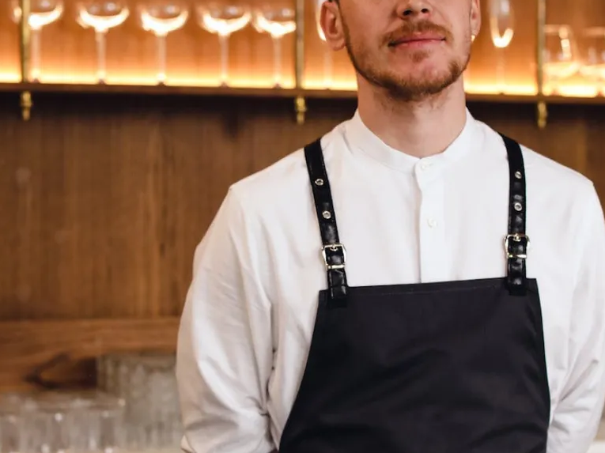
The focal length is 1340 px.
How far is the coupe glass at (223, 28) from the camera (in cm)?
303.3
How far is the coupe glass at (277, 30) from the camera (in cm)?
303.9
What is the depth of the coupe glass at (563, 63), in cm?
328.5
